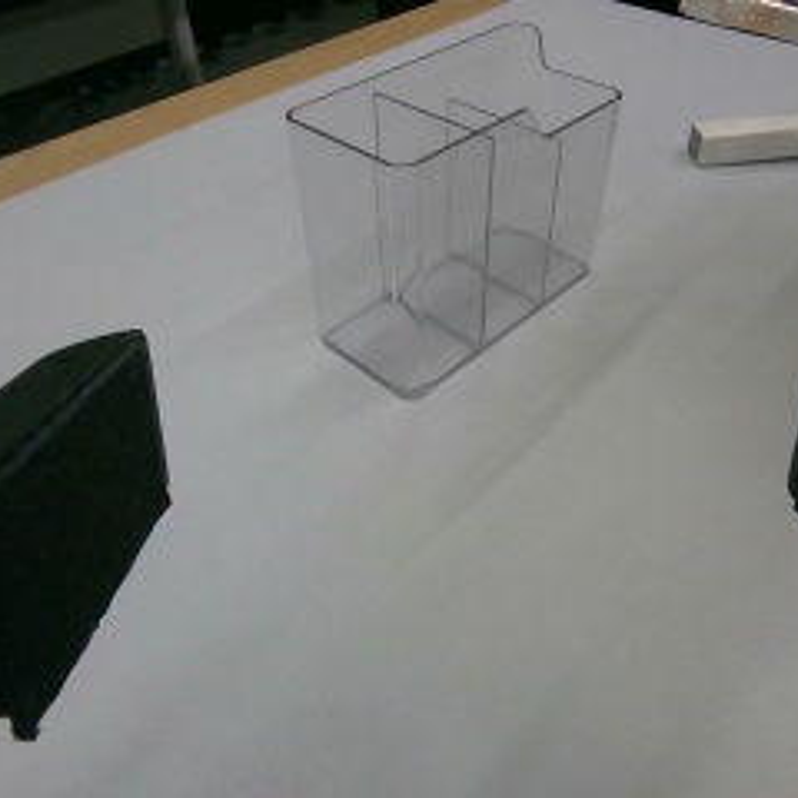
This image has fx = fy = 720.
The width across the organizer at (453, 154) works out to 13 cm.
